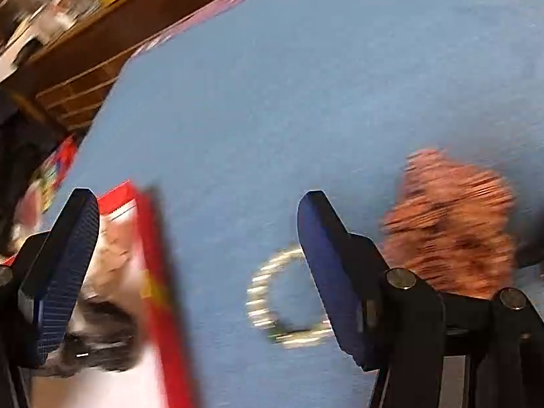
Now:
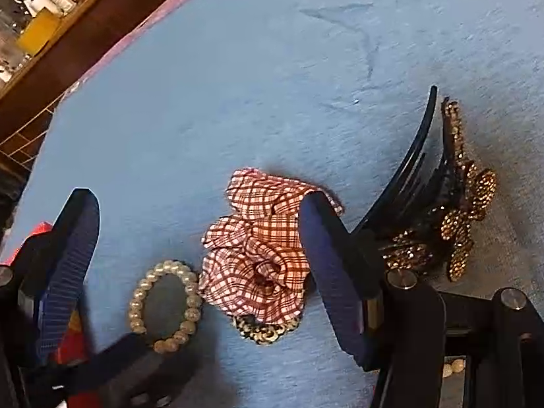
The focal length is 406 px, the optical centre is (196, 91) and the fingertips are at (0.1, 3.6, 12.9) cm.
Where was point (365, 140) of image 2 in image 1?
[527, 138]
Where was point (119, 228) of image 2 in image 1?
[206, 206]
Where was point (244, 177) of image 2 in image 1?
[427, 159]
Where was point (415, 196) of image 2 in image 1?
out of view
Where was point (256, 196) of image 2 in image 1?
[445, 178]
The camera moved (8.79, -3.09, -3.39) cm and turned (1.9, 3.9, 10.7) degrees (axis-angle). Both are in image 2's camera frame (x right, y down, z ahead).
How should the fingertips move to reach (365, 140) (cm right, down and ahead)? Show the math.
Match in image 1: (527, 138)
Lens distortion: too large to triangulate
Depth by eye: about 22.7 cm
Right of the camera: about 10.1 cm
Down from the camera: about 2.9 cm
Offset = (right, down, depth) - fingertips = (10.1, 2.9, 22.7) - (0.1, 3.6, 12.9) = (10.0, -0.7, 9.8) cm
Between the fingers? no
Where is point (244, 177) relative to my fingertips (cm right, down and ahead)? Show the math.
Match in image 1: (427, 159)
Lens distortion: too large to triangulate
Depth by eye: about 23.2 cm
Right of the camera = (x - centre x) * depth / focal length = (244 - 196) * 23.2 / 406 = 2.7 cm
Down from the camera = (y - centre y) * depth / focal length = (177 - 91) * 23.2 / 406 = 4.9 cm
Offset = (right, down, depth) - fingertips = (2.7, 4.9, 23.2) - (0.1, 3.6, 12.9) = (2.6, 1.3, 10.3) cm
Between the fingers? no
